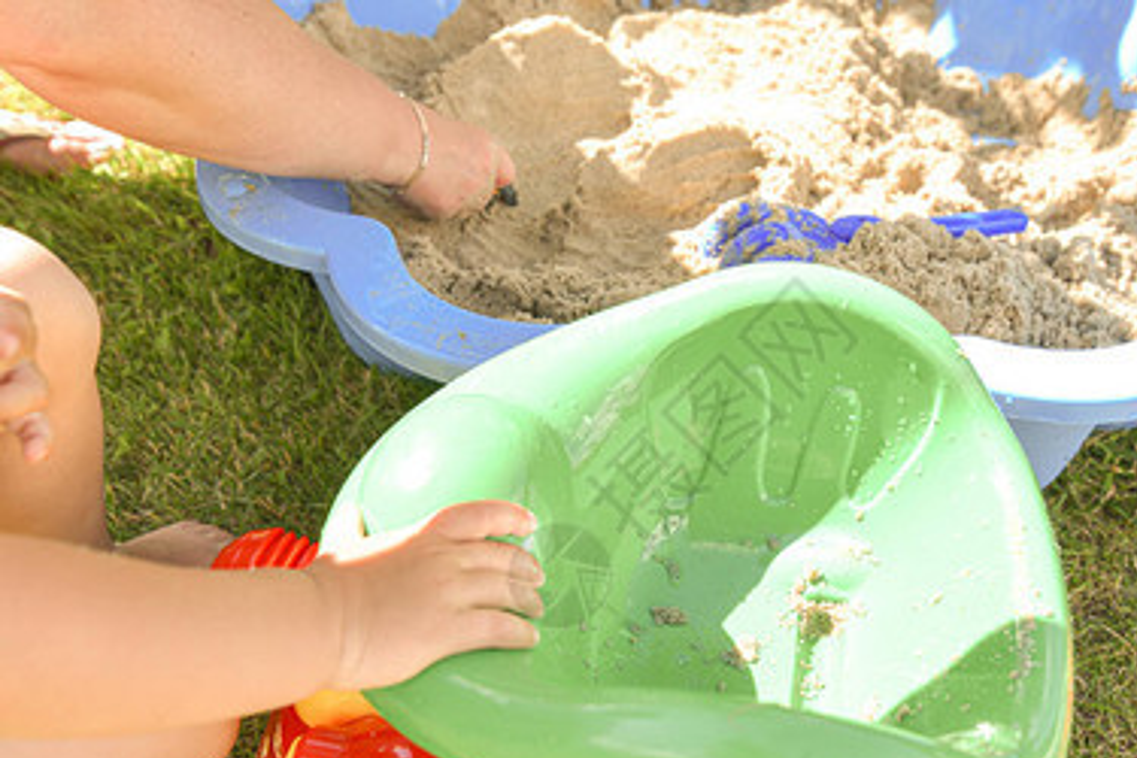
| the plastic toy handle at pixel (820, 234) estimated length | 0.21 metres. |
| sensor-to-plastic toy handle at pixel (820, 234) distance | 1.07 metres. |
